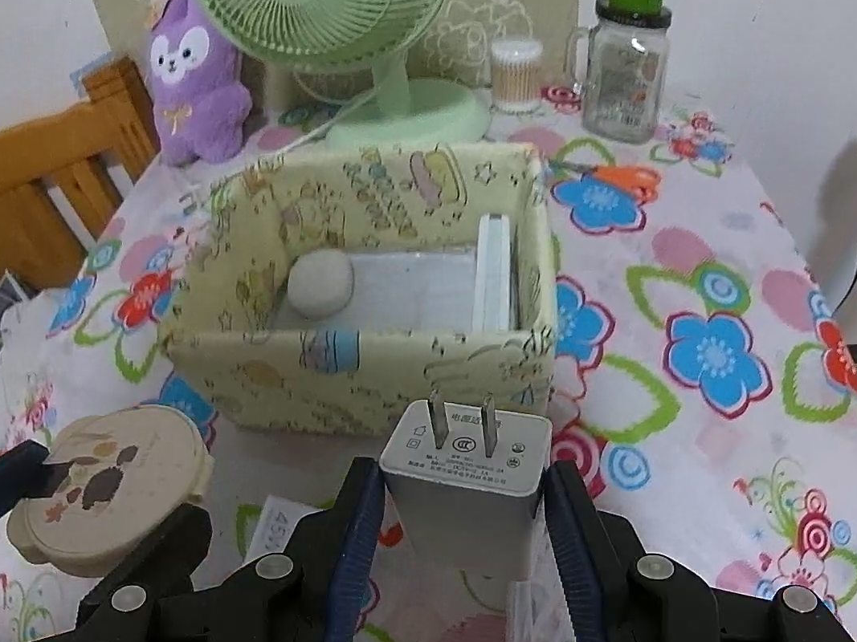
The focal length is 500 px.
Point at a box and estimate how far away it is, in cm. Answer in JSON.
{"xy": [367, 198], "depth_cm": 31.8}
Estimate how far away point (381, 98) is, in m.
0.447
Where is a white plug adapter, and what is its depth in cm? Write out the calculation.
Location: (465, 470)
Endpoints: (381, 470), (539, 496)
Size in the image = sqrt((539 - 381)^2 + (496 - 470)^2) = 160 px
Physical size ≈ 3.8 cm
Distance from the camera = focal length * physical size / size in the image = 500 * 3.8 / 160 = 11.9 cm
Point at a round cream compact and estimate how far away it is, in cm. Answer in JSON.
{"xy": [135, 463], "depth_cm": 13.1}
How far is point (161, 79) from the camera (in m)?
0.419
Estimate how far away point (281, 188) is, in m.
0.313
